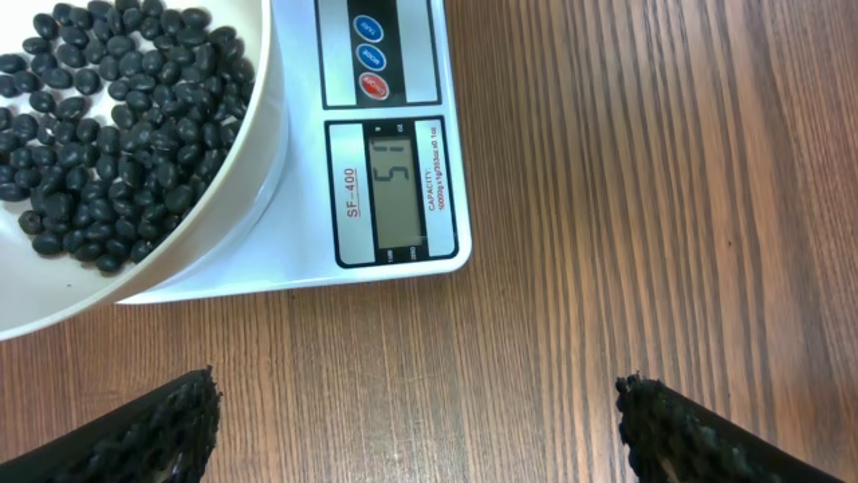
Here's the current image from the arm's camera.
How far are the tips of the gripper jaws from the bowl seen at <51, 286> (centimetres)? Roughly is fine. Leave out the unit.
16
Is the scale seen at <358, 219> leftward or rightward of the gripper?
left
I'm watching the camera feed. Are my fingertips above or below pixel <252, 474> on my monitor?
above
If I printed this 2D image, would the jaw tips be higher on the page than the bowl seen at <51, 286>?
no
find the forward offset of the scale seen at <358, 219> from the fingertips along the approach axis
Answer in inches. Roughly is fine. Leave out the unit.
4
